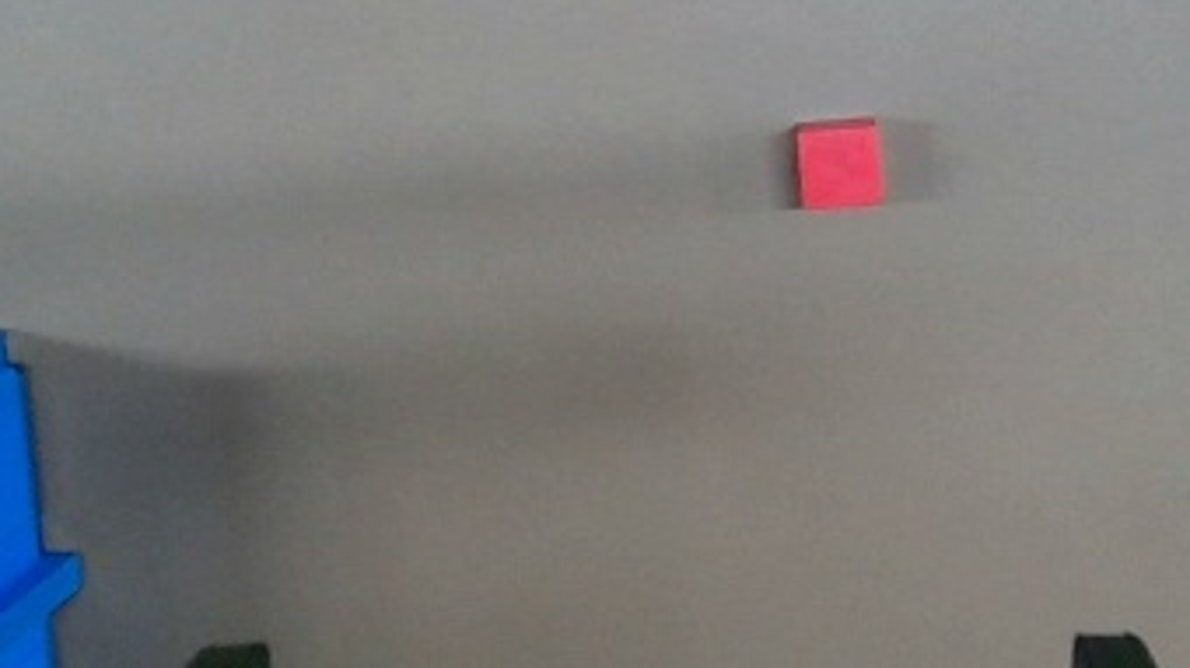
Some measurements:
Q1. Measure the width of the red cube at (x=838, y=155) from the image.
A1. Width-wise, the red cube at (x=838, y=155) comes in at 3.8 cm.

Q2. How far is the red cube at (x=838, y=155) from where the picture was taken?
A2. Measured from the camera, the red cube at (x=838, y=155) is 59.3 cm away.

